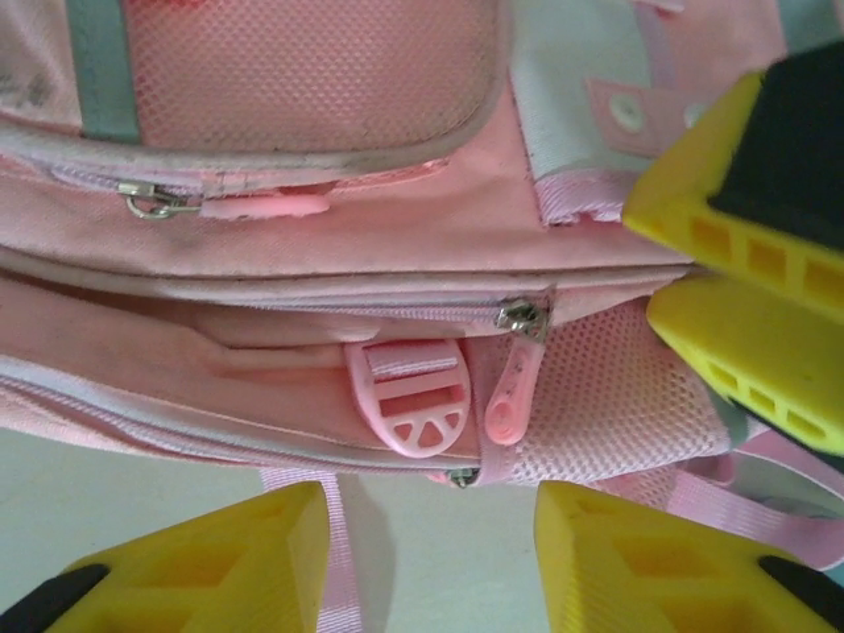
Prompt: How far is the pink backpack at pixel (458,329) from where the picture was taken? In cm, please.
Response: 14.3 centimetres.

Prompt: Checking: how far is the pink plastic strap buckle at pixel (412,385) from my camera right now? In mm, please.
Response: 136 millimetres.

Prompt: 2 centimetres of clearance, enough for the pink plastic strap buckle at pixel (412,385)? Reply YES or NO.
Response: NO.

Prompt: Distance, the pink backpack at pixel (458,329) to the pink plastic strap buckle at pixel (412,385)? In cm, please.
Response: 2.1 centimetres.

